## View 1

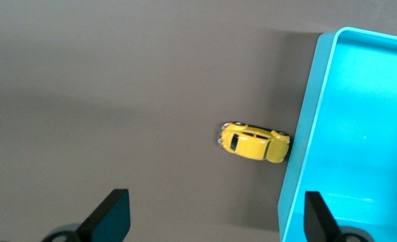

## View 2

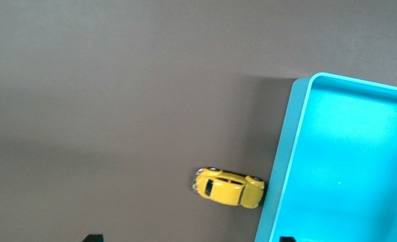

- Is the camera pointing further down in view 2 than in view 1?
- no
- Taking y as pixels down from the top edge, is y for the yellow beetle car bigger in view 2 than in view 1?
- yes
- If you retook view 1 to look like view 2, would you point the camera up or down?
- up
